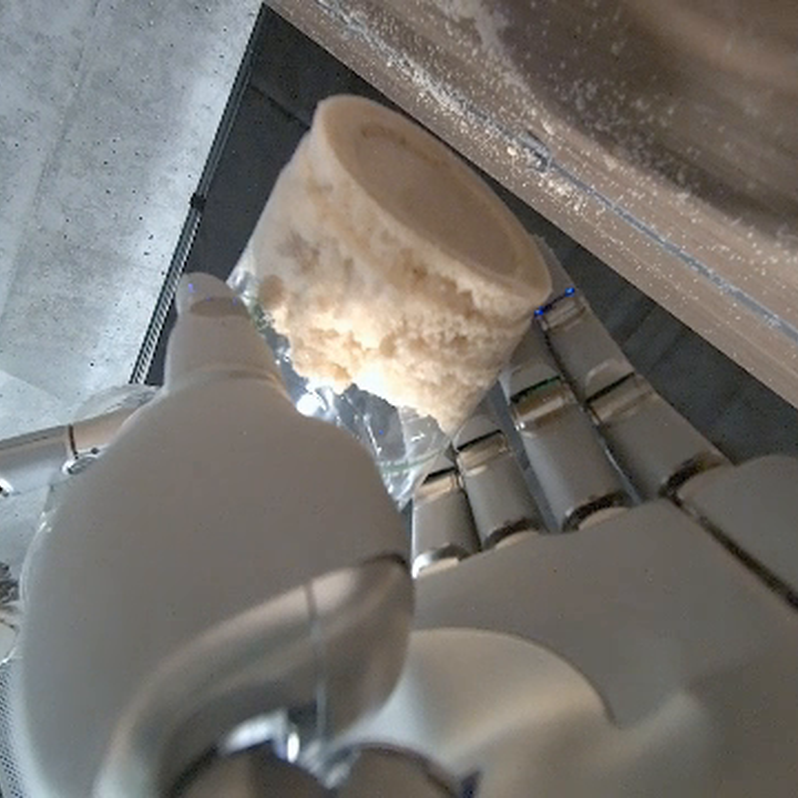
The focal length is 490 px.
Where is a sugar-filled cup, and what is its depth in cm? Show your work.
Location: (393, 262)
Edges: (269, 202), (495, 381)
Span in the image = √((495 − 269)² + (381 − 202)²) = 288 px
Physical span ≈ 5.9 cm
Distance from the camera = focal length × physical span ÷ span in the image = 490 × 5.9 ÷ 288 = 10.0 cm
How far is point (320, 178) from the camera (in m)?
0.094
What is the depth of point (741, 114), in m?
0.086
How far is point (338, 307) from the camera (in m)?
0.099
